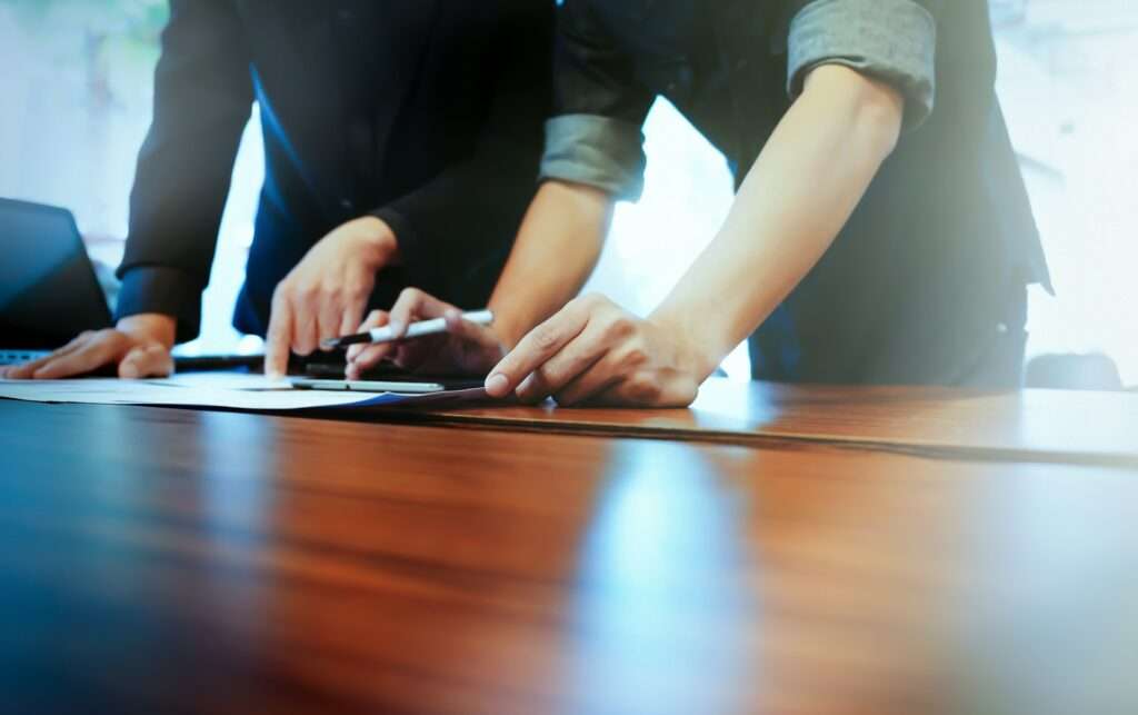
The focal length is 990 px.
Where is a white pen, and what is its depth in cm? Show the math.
Pixel: (410, 331)
Edges: (323, 345), (491, 316)
Span in pixels = √((491 − 323)² + (345 − 316)²) = 170 px
Real span ≈ 13.3 cm
Distance = focal length × real span ÷ span in pixels = 990 × 13.3 ÷ 170 = 77.5 cm
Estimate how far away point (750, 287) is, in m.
0.700
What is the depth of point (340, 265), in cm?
106.2
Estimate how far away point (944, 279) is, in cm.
107.7
